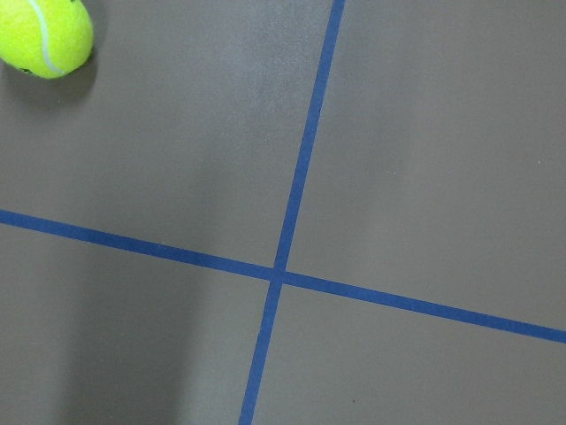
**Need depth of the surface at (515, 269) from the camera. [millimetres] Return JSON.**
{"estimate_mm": 351}

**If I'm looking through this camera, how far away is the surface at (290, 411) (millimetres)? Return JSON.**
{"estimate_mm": 325}

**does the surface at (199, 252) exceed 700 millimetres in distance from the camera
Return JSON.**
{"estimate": false}

